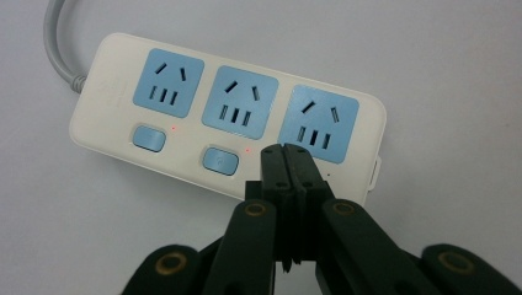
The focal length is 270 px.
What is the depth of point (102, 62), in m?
0.154
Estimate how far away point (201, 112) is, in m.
0.144
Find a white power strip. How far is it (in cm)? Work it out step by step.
Position in the image: (184, 110)
Edge pixels: (83, 90), (378, 165)
Size in the image = sqrt((378 - 83)^2 + (165 - 90)^2) = 304 px
True size ≈ 16.7 cm
Distance from the camera = focal length * true size / size in the image = 270 * 16.7 / 304 = 14.8 cm
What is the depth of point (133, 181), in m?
0.175
